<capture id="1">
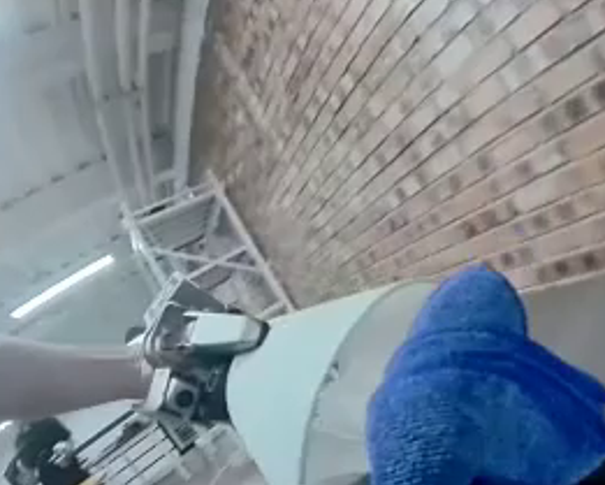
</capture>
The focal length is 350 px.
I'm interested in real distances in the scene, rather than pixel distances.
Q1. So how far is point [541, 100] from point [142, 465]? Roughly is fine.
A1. about 5038 millimetres

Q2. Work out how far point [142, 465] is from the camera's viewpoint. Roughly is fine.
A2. about 3816 millimetres

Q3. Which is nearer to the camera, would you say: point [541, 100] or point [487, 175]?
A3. point [541, 100]

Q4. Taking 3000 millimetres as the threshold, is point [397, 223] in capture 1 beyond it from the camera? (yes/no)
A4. no

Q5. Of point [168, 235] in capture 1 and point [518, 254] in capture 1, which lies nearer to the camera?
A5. point [518, 254] in capture 1

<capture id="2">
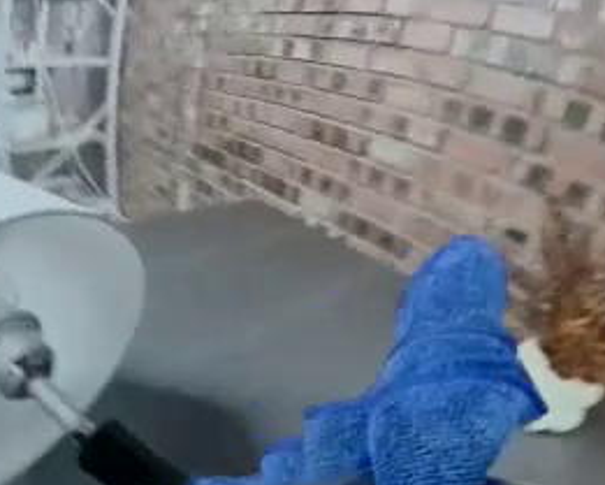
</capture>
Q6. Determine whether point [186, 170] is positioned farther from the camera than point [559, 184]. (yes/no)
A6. yes

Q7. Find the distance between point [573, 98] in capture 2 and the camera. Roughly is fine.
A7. about 448 millimetres

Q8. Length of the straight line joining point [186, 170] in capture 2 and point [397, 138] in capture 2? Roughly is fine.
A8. about 985 millimetres

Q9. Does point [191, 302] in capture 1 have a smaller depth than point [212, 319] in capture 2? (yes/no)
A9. yes

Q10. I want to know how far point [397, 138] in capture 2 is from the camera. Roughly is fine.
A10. about 723 millimetres

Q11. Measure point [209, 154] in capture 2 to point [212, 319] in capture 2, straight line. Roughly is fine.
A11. about 969 millimetres

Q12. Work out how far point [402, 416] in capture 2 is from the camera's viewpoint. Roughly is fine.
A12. about 89 millimetres

